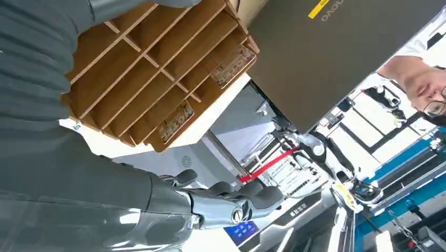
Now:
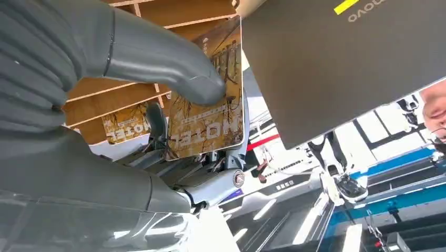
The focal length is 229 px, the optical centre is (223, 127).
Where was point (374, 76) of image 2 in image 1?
[356, 54]
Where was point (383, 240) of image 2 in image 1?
[415, 238]
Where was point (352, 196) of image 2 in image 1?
[369, 199]
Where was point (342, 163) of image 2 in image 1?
[349, 168]
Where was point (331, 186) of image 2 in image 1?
[345, 194]
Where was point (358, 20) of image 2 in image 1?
[329, 18]
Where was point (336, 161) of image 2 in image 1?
[342, 167]
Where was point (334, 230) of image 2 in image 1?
[362, 245]
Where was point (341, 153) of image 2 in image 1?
[345, 158]
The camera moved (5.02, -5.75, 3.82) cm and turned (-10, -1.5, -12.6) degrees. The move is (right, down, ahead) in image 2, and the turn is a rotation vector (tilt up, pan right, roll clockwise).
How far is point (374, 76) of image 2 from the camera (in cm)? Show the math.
In image 1: (356, 54)
Lens distortion: small
Corrected for the turn = (356, 54) rotated by (10, 1.5, 12.6) degrees = (391, 41)
Shift in y = 41 - 76 = -35 px
Pixels from centre = 41 - 127 = -86 px
Depth = (focal length * move down - pixels from centre * move ahead) / shift = (229 * (-5.75) - (-86) * 3.82) / (-35) = (-1316.75 - (-328.52)) / (-35) = -988.23 / (-35) = 28.2 cm
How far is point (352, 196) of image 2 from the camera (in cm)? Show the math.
In image 1: (369, 199)
Lens distortion: small
Corrected for the turn = (369, 199) rotated by (10, 1.5, 12.6) degrees = (356, 187)
Shift in y = 187 - 196 = -9 px, too small to triangulate
Estimated depth ≈ 197.4 cm
